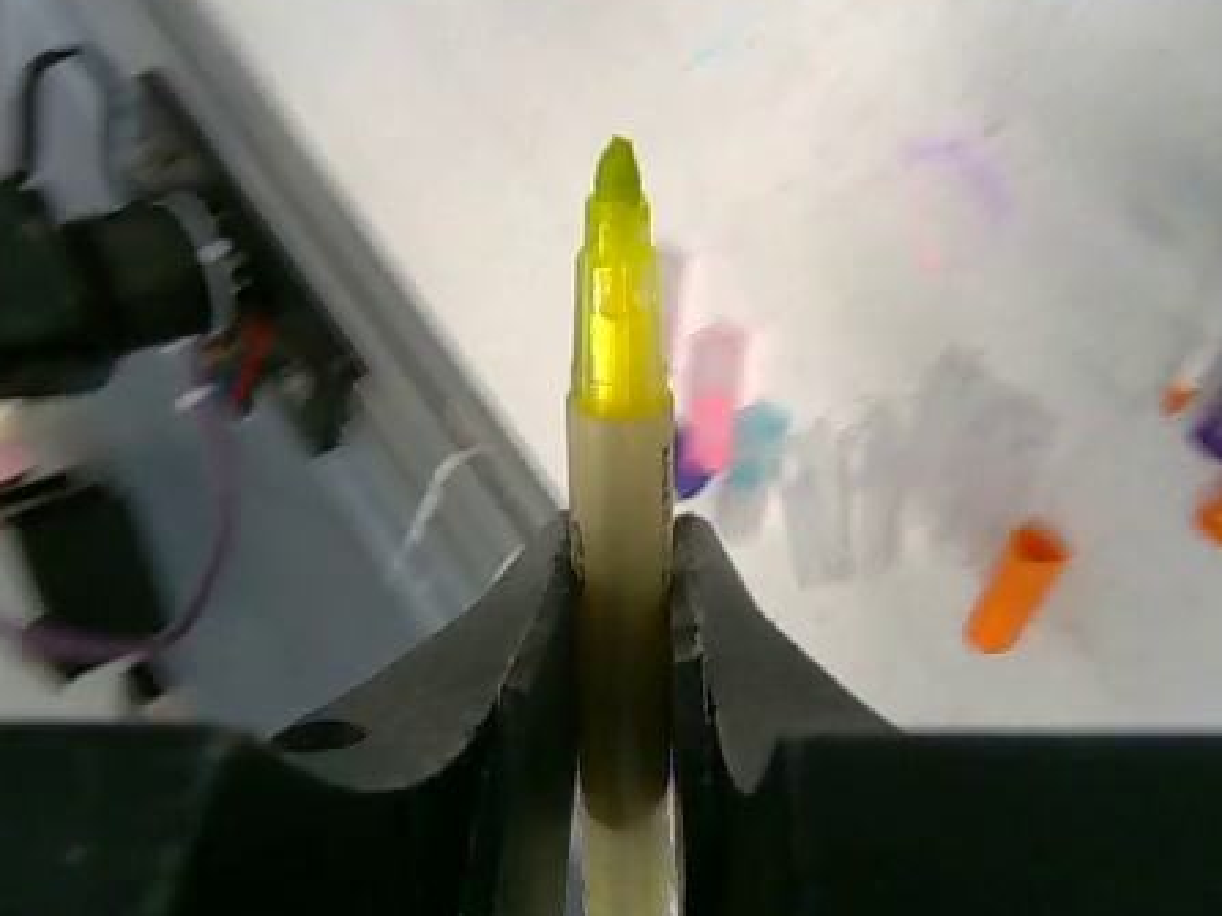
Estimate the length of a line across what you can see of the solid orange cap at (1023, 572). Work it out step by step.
Physical span ≈ 3.3 cm
Opposite edges: (977, 646), (1050, 530)
Span in pixels = sqrt((1050 - 977)^2 + (646 - 530)^2) = 137 px
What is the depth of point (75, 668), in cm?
73.8
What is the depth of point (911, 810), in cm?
3.3
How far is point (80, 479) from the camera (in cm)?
76.3
